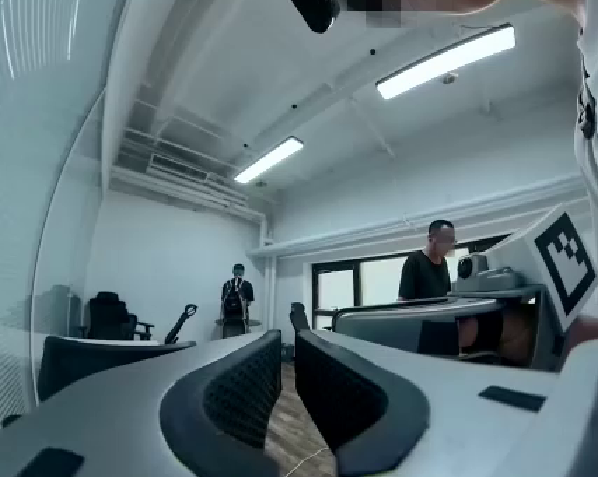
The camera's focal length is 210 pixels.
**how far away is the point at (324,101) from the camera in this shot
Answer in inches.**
Around 81.2 inches.

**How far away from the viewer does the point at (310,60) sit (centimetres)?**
The point at (310,60) sits about 180.4 centimetres away.

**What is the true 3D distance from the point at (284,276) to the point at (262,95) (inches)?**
Roughly 118.8 inches.

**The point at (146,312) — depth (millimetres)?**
Somewhere near 2514 millimetres.

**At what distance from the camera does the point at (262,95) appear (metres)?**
It's roughly 2.192 metres from the lens.

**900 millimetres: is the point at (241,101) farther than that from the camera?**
yes

